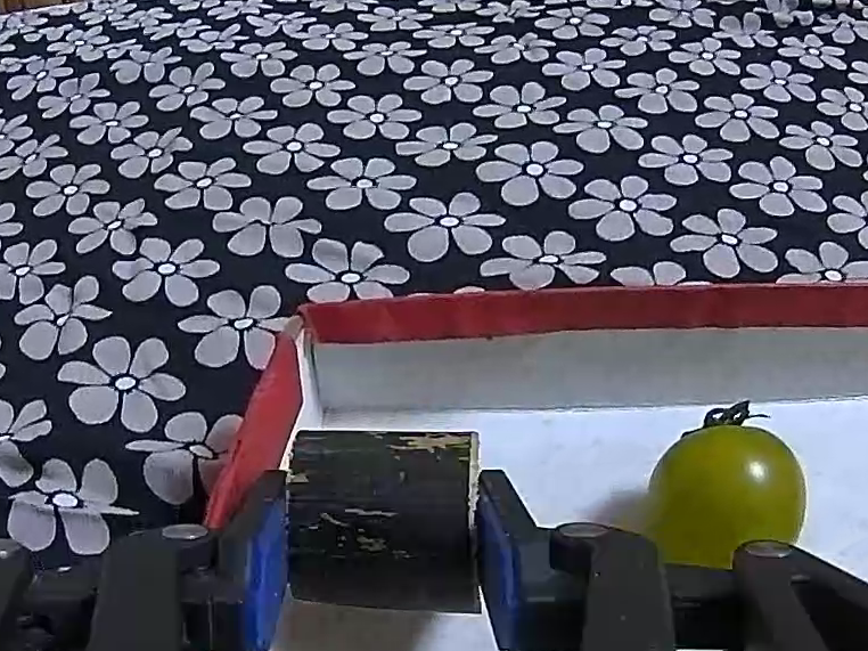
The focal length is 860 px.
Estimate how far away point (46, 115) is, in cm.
38.5
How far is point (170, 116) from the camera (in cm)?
37.3
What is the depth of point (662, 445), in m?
0.198
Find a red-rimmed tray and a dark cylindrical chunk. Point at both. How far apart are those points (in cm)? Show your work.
Red-rimmed tray: pixel (734, 312), depth ≈ 19.3 cm
Dark cylindrical chunk: pixel (383, 532), depth ≈ 13.5 cm
Offset in the image plane ≈ 9.1 cm
Depth offset = 19.3 - 13.5 = 5.8 cm
Distance = sqrt(offset in the image plane^2 + depth offset^2) = sqrt(9.1^2 + 5.8^2) = 10.8 cm
